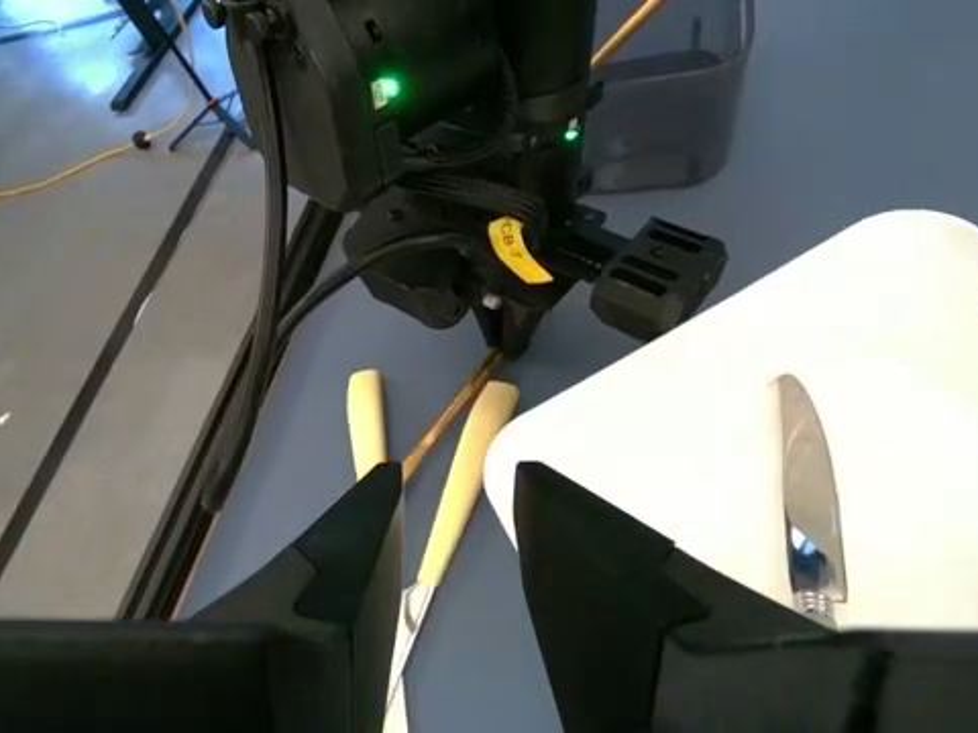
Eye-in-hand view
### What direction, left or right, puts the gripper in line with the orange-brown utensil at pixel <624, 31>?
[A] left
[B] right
B

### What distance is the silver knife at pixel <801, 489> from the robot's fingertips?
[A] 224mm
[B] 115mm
A

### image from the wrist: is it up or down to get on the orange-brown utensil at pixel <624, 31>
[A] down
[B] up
B

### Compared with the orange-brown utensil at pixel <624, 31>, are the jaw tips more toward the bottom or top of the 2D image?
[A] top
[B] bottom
B

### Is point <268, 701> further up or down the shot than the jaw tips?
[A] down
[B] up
A

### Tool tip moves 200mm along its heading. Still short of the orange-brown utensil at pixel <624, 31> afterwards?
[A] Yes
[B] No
A

